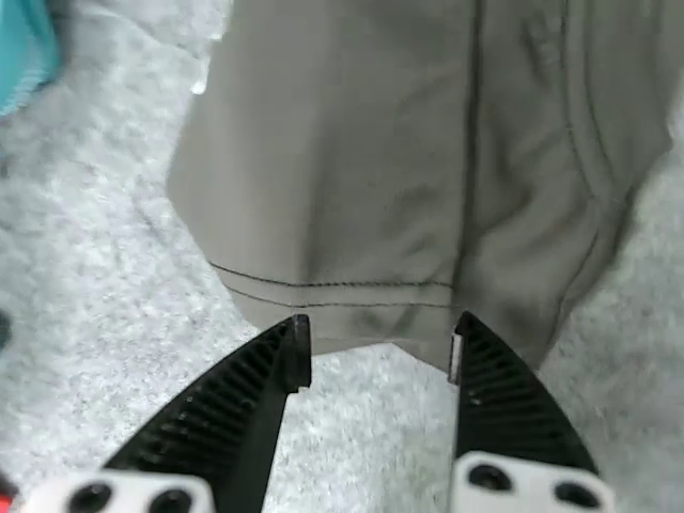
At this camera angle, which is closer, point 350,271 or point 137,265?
point 350,271

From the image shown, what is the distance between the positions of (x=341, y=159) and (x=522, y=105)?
0.219 ft

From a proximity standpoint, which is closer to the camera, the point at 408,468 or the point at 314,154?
the point at 314,154

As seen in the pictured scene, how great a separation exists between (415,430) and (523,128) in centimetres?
11.8

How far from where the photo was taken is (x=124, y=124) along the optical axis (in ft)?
0.570

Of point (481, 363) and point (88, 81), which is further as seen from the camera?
point (88, 81)

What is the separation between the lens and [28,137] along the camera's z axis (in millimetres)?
178

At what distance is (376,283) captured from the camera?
151 mm

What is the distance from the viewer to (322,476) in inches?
7.81

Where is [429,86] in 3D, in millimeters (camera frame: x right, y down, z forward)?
(31, -51, 151)

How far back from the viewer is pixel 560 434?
0.086 meters

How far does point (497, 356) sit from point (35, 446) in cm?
19.8

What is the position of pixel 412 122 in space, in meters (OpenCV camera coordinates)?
(0.026, -0.040, 0.150)

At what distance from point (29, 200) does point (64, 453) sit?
107mm

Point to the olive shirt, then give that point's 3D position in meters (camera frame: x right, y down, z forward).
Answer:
[374, 159], at (0.014, -0.027, 0.147)

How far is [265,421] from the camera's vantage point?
0.100 meters

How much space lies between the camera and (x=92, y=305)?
0.190 m

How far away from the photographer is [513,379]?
0.329ft
